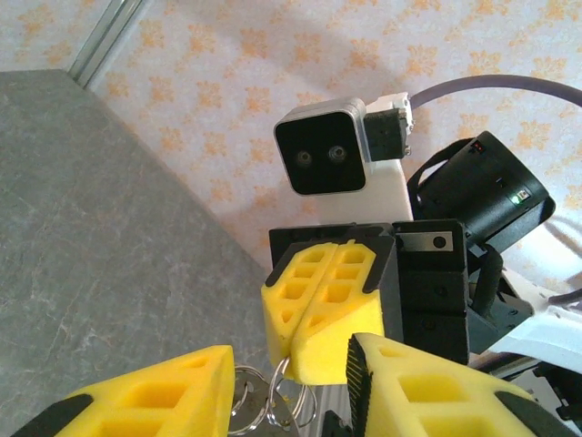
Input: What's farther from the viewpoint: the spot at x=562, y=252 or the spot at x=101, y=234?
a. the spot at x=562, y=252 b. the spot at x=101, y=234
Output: a
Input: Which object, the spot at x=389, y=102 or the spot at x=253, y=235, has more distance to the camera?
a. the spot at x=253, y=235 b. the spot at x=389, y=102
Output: a
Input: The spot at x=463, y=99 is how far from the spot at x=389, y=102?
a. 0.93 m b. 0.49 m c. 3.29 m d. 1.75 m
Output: b
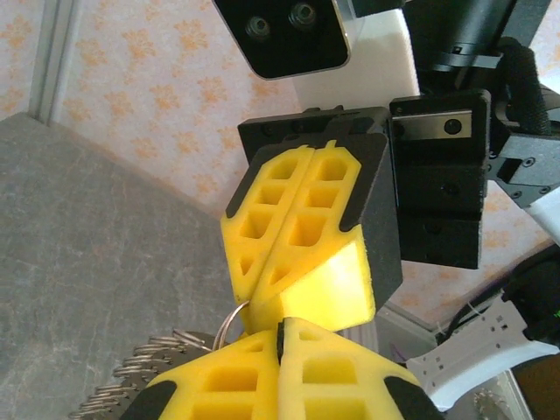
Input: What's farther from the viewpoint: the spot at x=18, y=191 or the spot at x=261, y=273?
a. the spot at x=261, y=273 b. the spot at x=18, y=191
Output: b
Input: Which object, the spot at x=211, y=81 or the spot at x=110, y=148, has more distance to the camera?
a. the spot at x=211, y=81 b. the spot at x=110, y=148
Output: b
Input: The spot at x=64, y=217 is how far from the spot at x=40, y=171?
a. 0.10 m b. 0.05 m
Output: a
